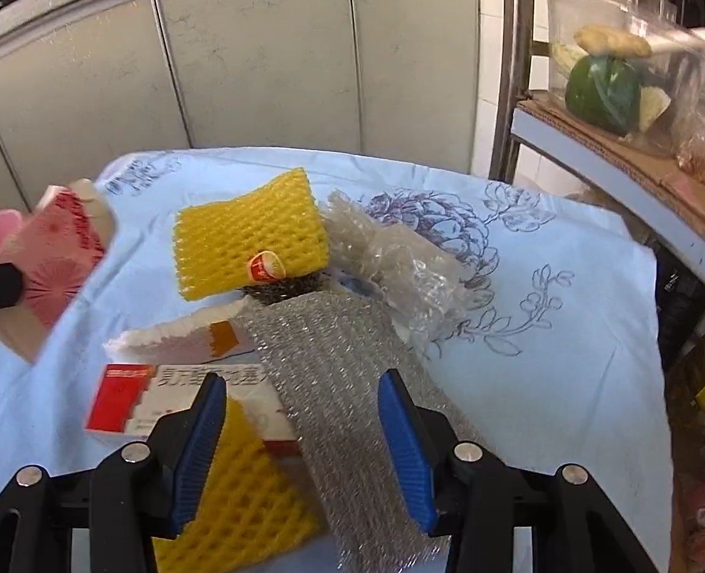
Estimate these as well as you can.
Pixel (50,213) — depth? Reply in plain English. Maybe 13.0 centimeters.
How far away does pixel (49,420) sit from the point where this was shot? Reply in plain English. The depth is 15.6 centimeters.
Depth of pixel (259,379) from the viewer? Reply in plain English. Depth: 15.9 centimeters.
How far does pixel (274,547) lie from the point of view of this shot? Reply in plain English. About 11.5 centimeters.
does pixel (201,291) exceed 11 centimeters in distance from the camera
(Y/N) Y
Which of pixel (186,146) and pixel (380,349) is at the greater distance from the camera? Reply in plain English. The more distant is pixel (186,146).
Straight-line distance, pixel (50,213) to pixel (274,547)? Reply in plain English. I'd say 17.2 centimeters.
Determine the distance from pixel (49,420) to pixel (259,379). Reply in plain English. About 13.6 centimeters apart.
